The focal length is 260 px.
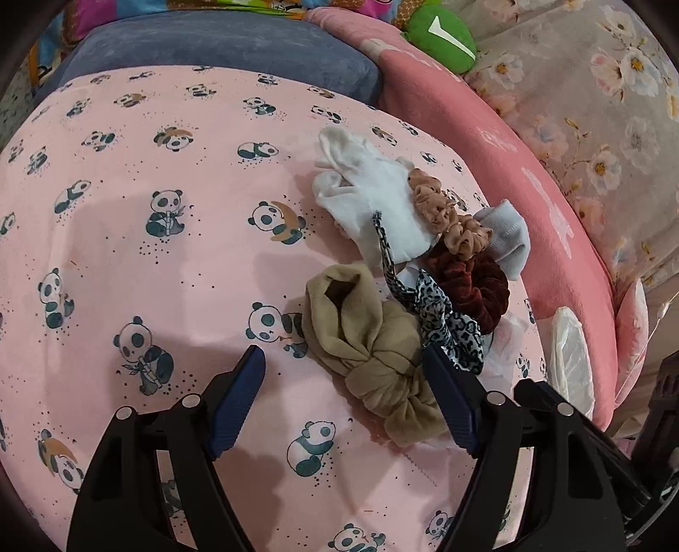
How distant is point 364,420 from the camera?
5.00 inches

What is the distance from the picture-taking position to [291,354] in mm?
126

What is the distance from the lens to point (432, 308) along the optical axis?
0.13 m

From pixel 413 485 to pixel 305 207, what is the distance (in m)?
0.19

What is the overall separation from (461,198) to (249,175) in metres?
0.25

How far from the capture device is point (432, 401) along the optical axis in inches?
4.25

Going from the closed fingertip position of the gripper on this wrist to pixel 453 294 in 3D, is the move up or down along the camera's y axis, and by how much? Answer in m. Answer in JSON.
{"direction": "up", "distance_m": 0.025}

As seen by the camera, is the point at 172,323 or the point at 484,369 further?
the point at 484,369

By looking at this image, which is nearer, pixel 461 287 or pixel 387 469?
pixel 387 469

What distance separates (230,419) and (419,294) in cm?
10.6

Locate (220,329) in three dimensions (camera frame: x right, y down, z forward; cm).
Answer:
(-6.0, 2.5, 11.4)

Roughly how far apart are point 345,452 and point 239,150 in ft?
0.68

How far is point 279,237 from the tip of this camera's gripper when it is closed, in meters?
0.07

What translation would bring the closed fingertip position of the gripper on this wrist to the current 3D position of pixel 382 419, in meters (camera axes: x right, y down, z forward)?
(0.021, 0.045, 0.001)

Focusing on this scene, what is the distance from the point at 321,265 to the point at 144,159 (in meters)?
0.15

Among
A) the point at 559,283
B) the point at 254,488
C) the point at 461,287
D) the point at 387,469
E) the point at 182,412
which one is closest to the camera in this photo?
the point at 182,412

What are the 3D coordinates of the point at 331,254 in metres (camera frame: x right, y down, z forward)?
(-0.009, -0.015, 0.163)

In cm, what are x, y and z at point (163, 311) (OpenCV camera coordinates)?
(-8.8, 1.6, 10.3)

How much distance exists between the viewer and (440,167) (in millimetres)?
304

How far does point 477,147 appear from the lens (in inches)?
16.02

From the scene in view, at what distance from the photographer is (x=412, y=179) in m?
0.15

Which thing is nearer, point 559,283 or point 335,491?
point 335,491

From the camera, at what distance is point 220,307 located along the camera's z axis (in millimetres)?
119

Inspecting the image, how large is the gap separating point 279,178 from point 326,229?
1.98 inches

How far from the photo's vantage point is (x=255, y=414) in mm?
105

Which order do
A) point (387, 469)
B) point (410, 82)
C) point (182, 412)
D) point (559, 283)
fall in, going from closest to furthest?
point (182, 412), point (387, 469), point (559, 283), point (410, 82)

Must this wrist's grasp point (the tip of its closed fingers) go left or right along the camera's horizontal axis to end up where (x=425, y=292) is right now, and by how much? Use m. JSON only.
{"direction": "right", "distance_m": 0.043}
